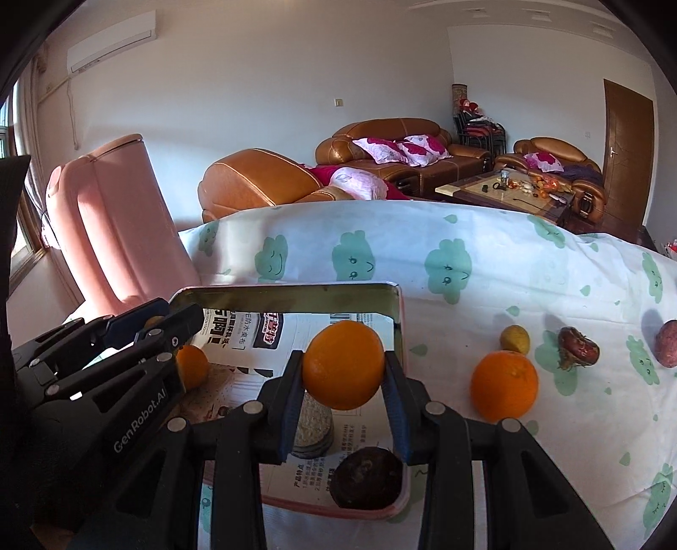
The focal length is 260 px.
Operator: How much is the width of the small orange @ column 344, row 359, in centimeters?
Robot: about 3.5 cm
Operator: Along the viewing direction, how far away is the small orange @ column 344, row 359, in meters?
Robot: about 0.103 m
